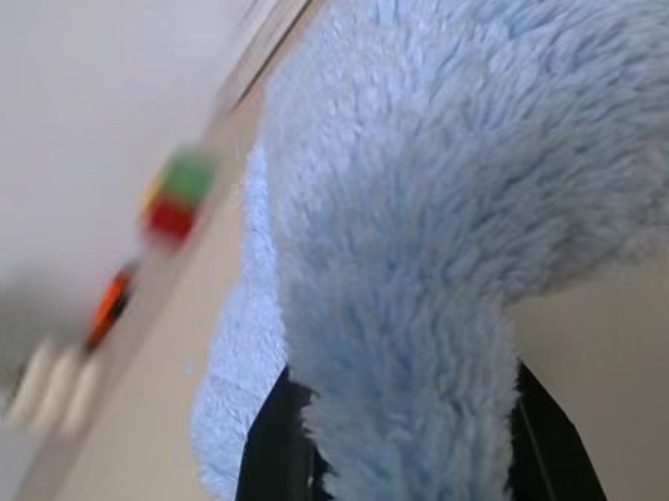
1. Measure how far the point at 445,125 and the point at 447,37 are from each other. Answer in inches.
0.4 in
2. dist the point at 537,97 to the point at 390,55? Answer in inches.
0.7 in
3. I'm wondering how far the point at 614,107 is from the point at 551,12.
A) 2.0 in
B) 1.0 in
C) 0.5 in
C
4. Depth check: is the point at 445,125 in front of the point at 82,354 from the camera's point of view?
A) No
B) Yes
B
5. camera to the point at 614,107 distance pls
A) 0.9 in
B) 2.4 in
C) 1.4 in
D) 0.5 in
B
